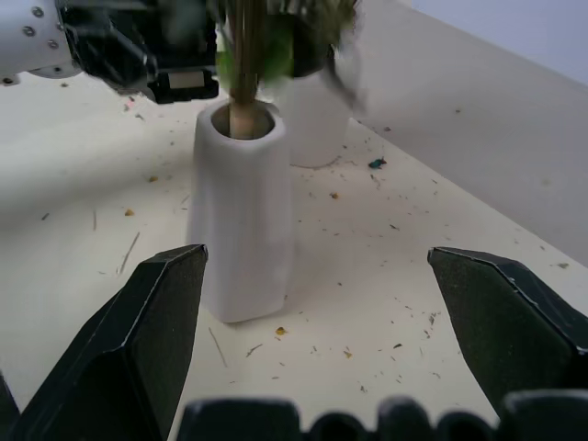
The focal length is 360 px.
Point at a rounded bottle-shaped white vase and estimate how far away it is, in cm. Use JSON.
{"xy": [242, 201], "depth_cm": 17.5}
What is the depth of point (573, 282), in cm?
31.9
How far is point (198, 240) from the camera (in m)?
0.207
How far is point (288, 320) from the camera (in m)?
0.262
